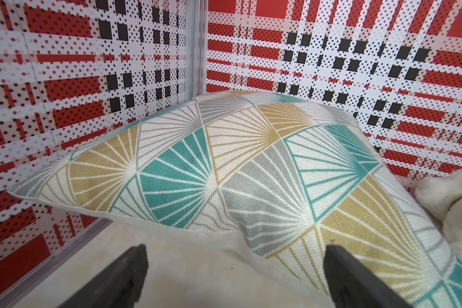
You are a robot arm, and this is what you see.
The along-axis distance from the fingertips to the patterned pillow near [224, 170] works out to 7 centimeters.
